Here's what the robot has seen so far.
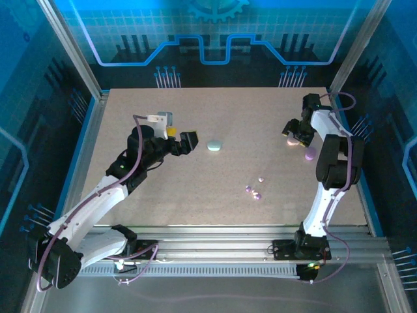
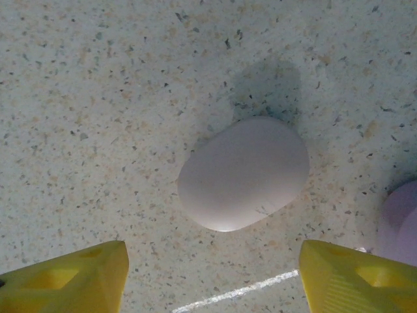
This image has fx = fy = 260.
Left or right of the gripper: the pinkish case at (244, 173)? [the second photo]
Right

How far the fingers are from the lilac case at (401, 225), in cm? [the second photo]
7.7 centimeters

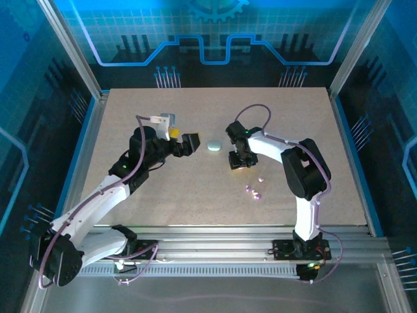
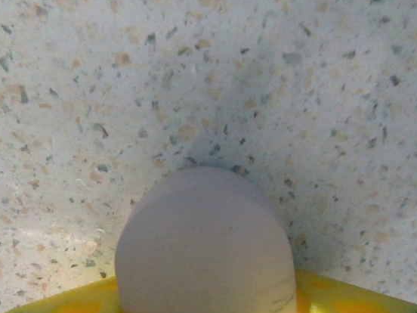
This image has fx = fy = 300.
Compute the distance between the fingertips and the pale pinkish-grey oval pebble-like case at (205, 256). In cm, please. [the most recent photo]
3.3 centimeters

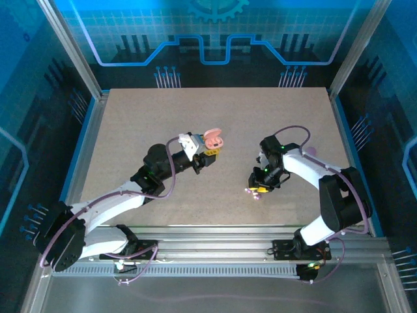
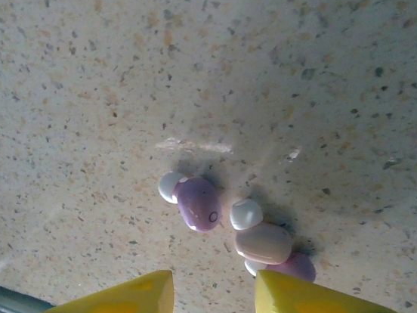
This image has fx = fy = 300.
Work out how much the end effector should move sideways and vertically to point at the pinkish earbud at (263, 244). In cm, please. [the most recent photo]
Right by 1.9 centimeters and up by 0.1 centimeters

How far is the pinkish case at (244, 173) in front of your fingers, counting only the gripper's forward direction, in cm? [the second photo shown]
2.4 centimeters

